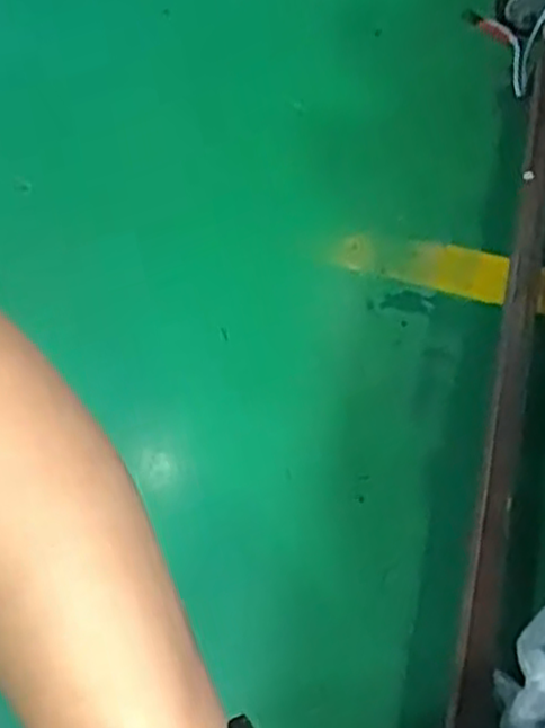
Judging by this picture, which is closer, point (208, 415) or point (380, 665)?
point (380, 665)

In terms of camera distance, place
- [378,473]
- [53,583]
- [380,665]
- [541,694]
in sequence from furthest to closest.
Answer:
[378,473] > [380,665] > [541,694] > [53,583]

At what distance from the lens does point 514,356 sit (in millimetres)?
1022

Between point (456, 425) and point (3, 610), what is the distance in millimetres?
842

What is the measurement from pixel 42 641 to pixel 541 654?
68.6 cm

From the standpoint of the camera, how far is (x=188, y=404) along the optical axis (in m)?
1.05

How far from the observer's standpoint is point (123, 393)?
1.06 metres

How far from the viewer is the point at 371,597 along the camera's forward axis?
892 mm

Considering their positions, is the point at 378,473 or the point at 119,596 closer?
the point at 119,596

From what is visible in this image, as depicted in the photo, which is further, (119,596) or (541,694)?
(541,694)

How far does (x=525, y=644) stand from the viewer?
32.50 inches

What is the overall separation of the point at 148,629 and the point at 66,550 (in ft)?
0.12

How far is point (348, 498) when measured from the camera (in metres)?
0.94

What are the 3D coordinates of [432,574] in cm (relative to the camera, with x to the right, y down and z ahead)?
(17.7, 23.3, 92.3)

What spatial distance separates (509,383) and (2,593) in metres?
0.84

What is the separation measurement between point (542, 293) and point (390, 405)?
0.828ft

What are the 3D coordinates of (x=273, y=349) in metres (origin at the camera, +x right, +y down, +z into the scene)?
(-0.001, -0.014, 1.027)

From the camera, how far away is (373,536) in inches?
36.65

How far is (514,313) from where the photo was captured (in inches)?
41.30

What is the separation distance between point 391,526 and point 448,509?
0.07 metres

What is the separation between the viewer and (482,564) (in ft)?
2.79

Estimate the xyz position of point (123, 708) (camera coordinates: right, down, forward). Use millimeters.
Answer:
(-44, 102, 235)

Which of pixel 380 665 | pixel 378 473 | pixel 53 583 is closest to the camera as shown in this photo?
pixel 53 583
